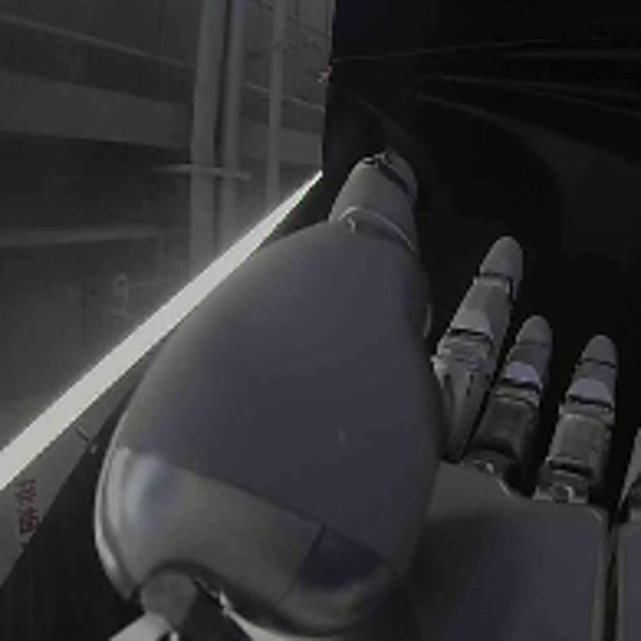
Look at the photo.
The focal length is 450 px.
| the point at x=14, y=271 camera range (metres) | 2.0 |
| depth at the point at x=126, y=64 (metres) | 2.0 |
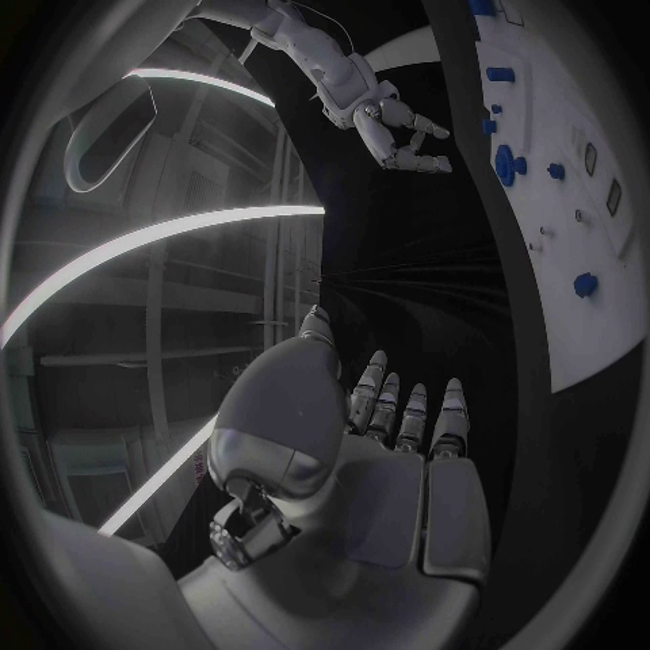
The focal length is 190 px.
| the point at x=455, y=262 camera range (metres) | 0.9 |
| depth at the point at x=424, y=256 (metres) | 1.1 |
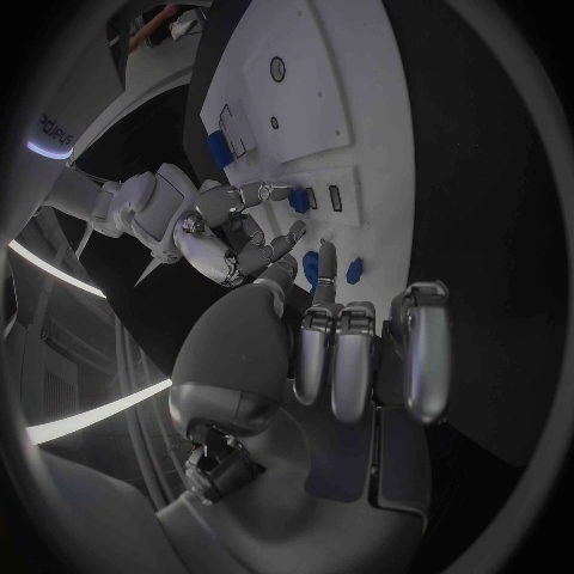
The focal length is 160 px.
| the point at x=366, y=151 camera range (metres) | 0.1 |
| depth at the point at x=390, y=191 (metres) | 0.1 |
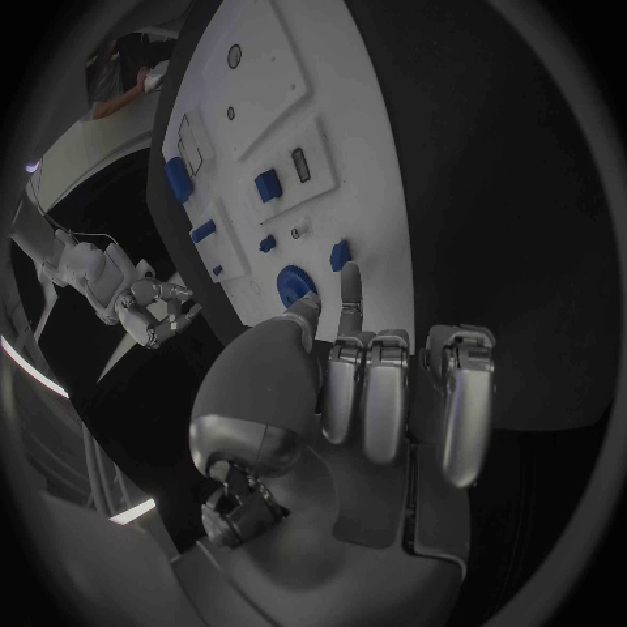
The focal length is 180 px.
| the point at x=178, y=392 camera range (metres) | 0.9 |
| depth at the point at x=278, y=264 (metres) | 0.2 |
